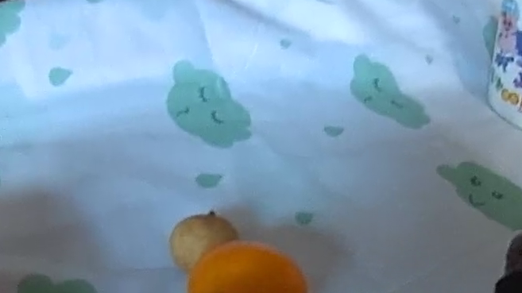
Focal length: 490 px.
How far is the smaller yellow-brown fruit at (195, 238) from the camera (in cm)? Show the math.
Physical size: about 2.5 cm
Endpoints: (171, 256), (224, 218)
Size in the image = sqrt((224 - 171)^2 + (256 - 218)^2) = 65 px
Distance from the camera = focal length * physical size / size in the image = 490 * 2.5 / 65 = 18.8 cm
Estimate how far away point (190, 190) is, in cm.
22.8
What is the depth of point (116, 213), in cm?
21.5
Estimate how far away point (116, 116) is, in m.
0.268
